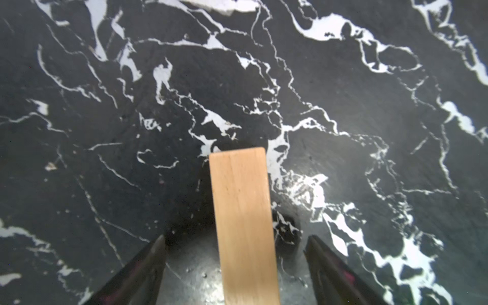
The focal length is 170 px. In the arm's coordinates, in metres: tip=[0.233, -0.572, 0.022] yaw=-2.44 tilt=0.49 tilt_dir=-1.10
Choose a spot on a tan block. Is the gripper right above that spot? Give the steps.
Tan block: at (243, 211)
Spot straight below the gripper: (239, 246)
Error right in the picture ≈ 0.000 m
Error up in the picture ≈ 0.021 m
Picture right, in the arm's axes = (cos(yaw), sin(yaw)) = (cos(-2.44), sin(-2.44)) = (-0.764, -0.645)
Picture up, in the arm's axes = (-sin(yaw), cos(yaw)) = (0.645, -0.764)
Move = error right × picture right + error up × picture up = 0.000 × (-0.764, -0.645) + 0.021 × (0.645, -0.764) = (0.014, -0.016) m
Target = tip + move = (0.233, -0.572) + (0.014, -0.016) = (0.247, -0.588) m
Distance to move = √(0.014² + (-0.016)²) = 0.021 m
Lined up (within 0.02 m)? 0.021 ≥ 0.02, so no
